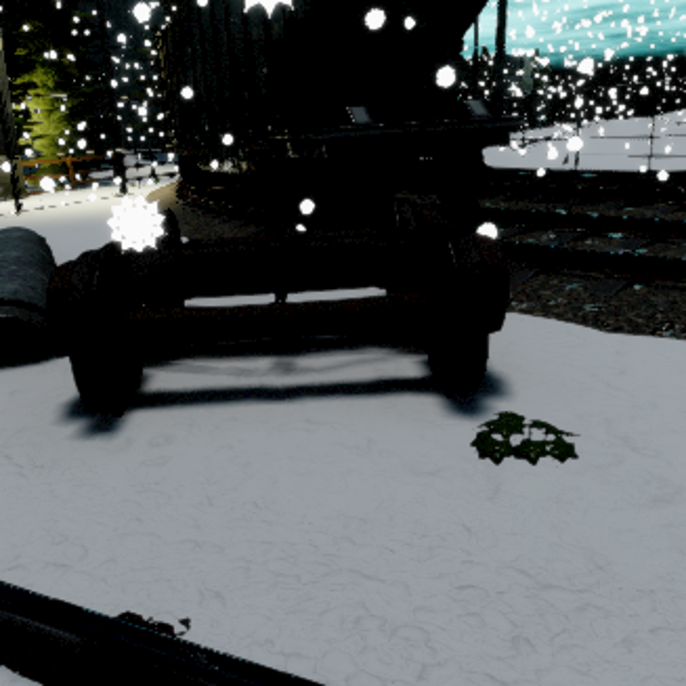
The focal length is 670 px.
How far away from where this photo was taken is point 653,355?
15.0ft

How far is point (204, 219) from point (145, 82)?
28994mm

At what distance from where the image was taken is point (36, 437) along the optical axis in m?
3.63

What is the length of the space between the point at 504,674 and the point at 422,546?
2.46 ft

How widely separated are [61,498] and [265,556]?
1024 mm

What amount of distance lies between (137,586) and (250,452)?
1234 millimetres

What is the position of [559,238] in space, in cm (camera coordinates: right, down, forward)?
(256, -127, 835)

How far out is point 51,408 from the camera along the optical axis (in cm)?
401

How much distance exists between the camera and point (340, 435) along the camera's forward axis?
354 centimetres

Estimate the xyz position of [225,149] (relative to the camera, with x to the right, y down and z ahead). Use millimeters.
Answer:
(-2418, -3896, 13276)

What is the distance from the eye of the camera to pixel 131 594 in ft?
7.04

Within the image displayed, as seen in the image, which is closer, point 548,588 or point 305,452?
point 548,588

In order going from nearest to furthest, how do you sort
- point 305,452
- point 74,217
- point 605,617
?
point 605,617
point 305,452
point 74,217

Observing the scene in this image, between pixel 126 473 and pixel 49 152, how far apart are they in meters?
27.0

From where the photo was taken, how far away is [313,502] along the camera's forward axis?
2.90 meters

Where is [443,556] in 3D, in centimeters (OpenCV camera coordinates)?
(35, 78, 251)

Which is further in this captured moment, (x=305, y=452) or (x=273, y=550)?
(x=305, y=452)

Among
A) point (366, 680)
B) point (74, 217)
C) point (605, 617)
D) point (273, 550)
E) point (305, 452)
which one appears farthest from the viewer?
point (74, 217)

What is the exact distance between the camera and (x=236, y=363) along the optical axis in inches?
185

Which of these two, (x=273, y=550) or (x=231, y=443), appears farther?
(x=231, y=443)

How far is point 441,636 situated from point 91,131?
2991 cm

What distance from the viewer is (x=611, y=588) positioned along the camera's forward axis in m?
2.37

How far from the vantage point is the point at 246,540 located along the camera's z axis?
2.56 metres
